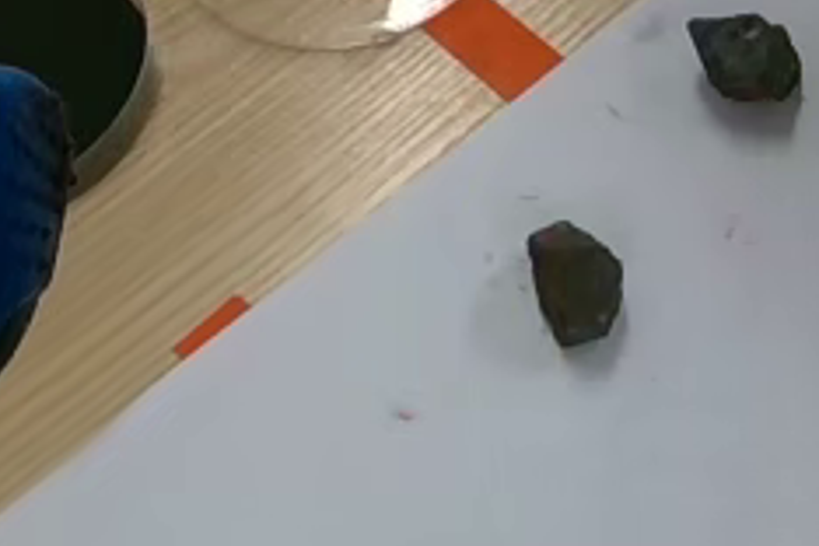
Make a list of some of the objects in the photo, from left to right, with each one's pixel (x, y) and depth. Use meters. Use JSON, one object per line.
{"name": "dark rock", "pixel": [579, 285], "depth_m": 0.301}
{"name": "dark rock", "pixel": [750, 57], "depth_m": 0.330}

